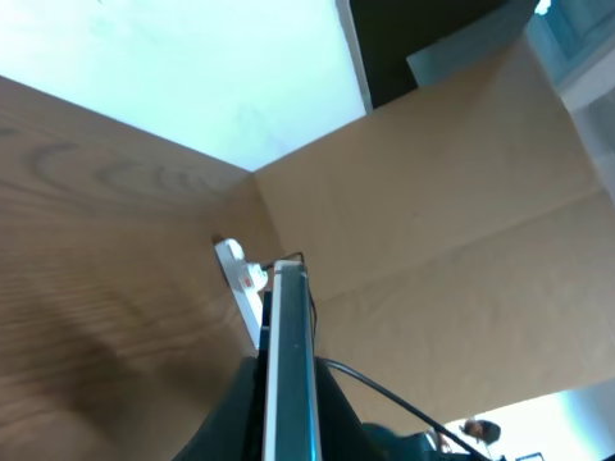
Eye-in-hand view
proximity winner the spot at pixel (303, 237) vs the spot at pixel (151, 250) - the spot at pixel (151, 250)
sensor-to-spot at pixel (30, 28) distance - 15 in
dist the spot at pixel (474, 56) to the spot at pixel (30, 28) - 39 in
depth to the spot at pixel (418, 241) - 42 in
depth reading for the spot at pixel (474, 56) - 42 in
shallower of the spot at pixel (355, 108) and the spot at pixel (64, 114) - the spot at pixel (64, 114)
